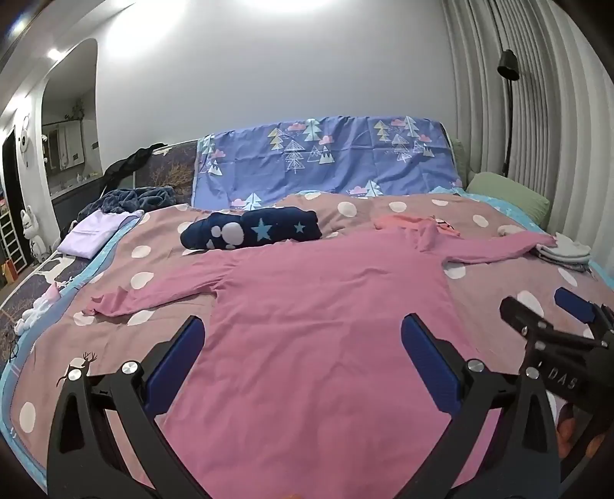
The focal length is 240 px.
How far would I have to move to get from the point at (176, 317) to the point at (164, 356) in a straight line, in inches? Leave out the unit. 12.9
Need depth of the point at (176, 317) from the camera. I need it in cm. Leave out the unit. 34.7
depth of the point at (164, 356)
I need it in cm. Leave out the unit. 7.3
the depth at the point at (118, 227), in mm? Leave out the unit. 688
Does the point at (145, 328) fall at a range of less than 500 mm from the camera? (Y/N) Y
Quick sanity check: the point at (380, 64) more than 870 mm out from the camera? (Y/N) Y
